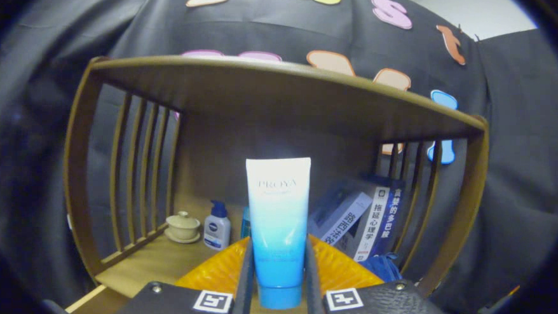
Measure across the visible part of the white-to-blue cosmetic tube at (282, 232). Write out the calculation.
Physical size ≈ 3.5 cm
Endpoints: (250, 234), (307, 232)
Apparent size = √((307 − 250)² + (234 − 232)²) = 57 px
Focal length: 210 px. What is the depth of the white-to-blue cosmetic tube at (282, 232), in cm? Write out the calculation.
Distance = focal length × physical size / apparent size = 210 × 3.5 / 57 = 12.9 cm
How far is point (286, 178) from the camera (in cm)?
12.3
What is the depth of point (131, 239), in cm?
31.4
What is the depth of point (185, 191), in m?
0.519
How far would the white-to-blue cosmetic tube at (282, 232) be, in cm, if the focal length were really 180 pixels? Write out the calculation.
Distance = focal length × physical size / apparent size = 180 × 3.5 / 57 = 11.1 cm
